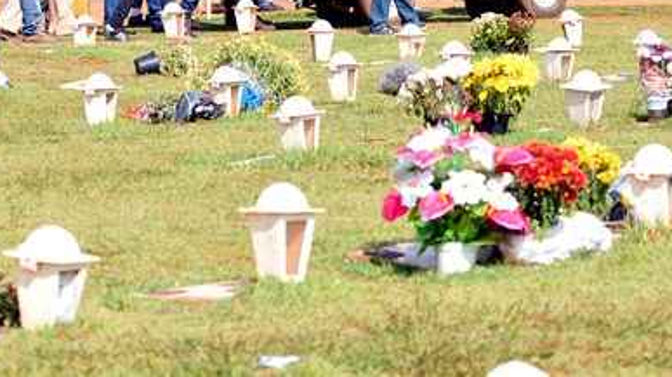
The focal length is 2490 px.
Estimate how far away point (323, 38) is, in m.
20.250
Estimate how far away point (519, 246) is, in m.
9.391
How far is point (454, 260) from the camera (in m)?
9.234
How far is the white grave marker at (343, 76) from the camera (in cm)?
1671.9
